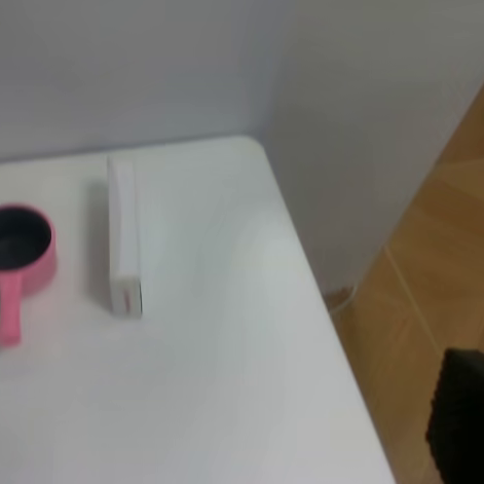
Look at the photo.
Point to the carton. (122, 238)
